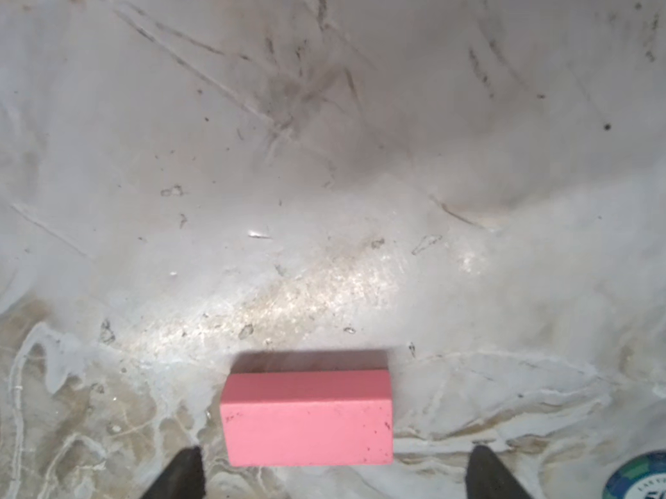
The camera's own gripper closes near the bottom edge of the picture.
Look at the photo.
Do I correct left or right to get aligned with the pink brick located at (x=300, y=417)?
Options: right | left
left
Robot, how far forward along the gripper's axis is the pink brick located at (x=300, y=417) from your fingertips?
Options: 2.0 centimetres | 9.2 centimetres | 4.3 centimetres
4.3 centimetres
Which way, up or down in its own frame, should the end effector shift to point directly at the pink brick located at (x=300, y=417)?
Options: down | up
down
